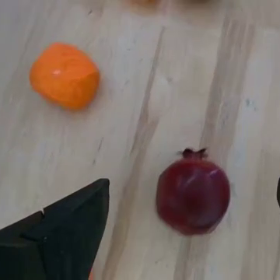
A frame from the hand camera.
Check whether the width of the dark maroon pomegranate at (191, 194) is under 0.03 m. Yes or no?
No.

